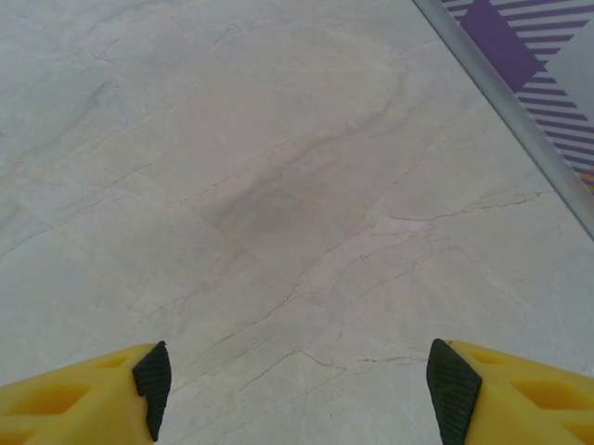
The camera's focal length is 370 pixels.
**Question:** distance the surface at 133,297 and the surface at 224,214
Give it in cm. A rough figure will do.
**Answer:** My estimate is 7 cm.

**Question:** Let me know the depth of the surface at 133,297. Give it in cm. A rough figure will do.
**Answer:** The depth is 20 cm.

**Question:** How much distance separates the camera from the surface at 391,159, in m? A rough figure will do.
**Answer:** That's 0.24 m.

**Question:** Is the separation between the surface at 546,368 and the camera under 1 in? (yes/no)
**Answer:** no

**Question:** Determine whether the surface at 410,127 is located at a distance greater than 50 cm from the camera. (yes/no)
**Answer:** no

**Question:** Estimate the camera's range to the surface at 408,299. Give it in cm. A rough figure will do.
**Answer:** The surface at 408,299 sits about 21 cm away.

